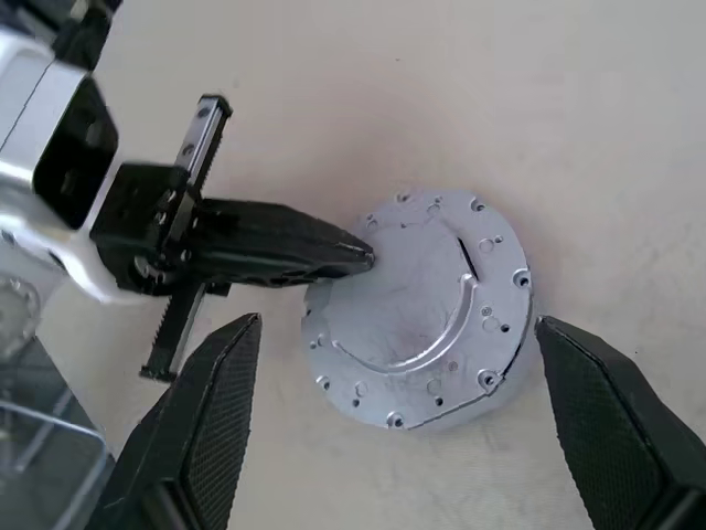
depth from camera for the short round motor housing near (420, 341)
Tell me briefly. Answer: The distance from the camera to the short round motor housing near (420, 341) is 15cm.
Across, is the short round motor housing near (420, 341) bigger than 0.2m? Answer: no
